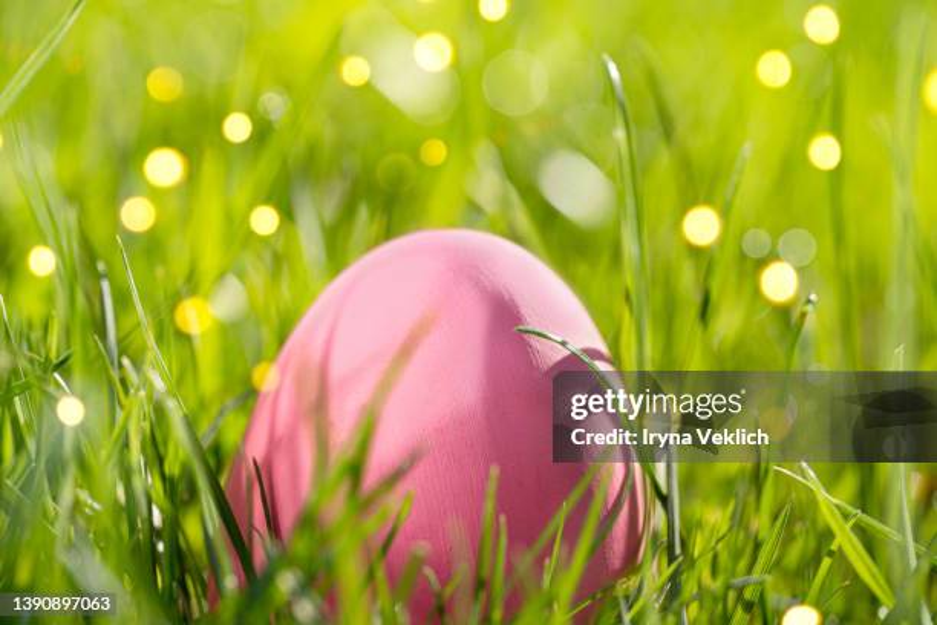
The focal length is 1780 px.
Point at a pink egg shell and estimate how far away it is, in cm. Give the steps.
Location: (437, 402)
Edge pixels: (287, 343), (642, 481)
Size in pixels = sqrt((642 - 287)^2 + (481 - 343)^2) = 381 px
Actual size: about 4.0 cm
Depth = focal length * actual size / size in pixels = 1780 * 4.0 / 381 = 18.7 cm
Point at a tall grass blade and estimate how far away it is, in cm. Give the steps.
Location: (630, 218)
Edge pixels: (608, 55), (645, 368)
Size in pixels = sqrt((645 - 608)^2 + (368 - 55)^2) = 315 px
Actual size: about 3.7 cm
Depth = focal length * actual size / size in pixels = 1780 * 3.7 / 315 = 20.9 cm
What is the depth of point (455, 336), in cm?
18.7
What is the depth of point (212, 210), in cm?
25.5
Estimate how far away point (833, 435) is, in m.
0.215
